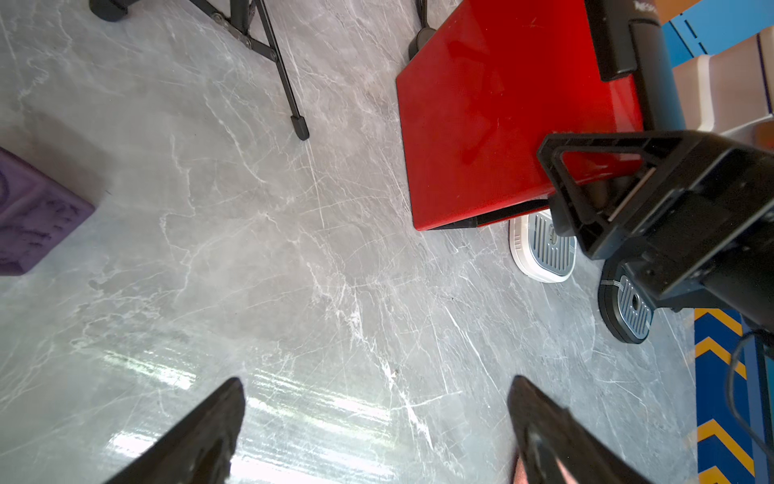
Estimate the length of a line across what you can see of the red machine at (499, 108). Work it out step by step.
Physical size: about 20.6 cm
Edge pixels: (401, 121), (635, 92)
Size in the image = sqrt((635 - 401)^2 + (121 - 92)^2) = 236 px
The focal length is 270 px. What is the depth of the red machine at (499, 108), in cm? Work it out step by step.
Depth = focal length * physical size / size in the image = 270 * 20.6 / 236 = 23.6 cm
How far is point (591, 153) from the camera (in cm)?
16.6
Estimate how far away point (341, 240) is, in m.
0.27
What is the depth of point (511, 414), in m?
0.10
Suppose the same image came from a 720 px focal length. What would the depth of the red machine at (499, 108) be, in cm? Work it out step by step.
Depth = focal length * physical size / size in the image = 720 * 20.6 / 236 = 62.8 cm
